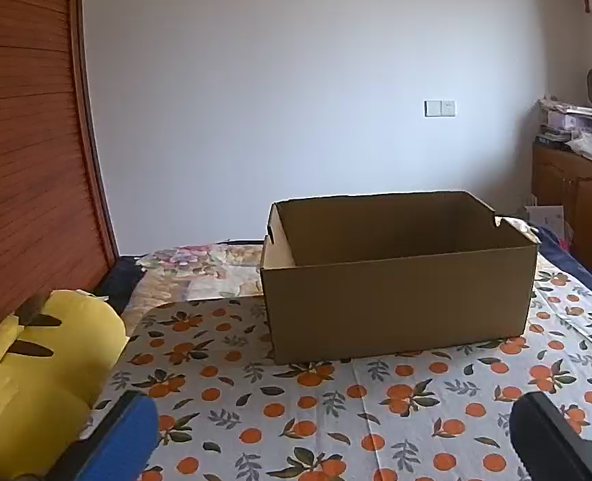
Is the orange-print tablecloth located at column 340, row 478 nearer the camera than the cardboard box located at column 398, row 276, or is it the reverse?
Answer:
orange-print tablecloth
Is the surface at column 426, row 46 farther from the camera than the surface at column 25, row 275, or is it the other way around?
Answer:
surface at column 426, row 46
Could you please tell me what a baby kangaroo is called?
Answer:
A baby kangaroo is called a joey.
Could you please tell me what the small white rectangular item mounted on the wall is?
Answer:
It looks like a pair of wall switch or socket plates.
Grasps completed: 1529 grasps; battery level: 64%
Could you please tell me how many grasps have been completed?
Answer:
1529 grasps
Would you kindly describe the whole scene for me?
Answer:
An open, empty-looking cardboard box sits on a cloth printed with oranges and leaves, with a plain pale wall behind it. A yellow item with dark stripes is at the left, near a reddish-brown wood panel. On the right, a wooden cabinet has various things piled on top.
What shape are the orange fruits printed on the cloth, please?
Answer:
The printed fruits are round.
Estimate the camera's range to the yellow plush toy located at column 28, row 375. Report lengths in meters.
Answer:
0.55
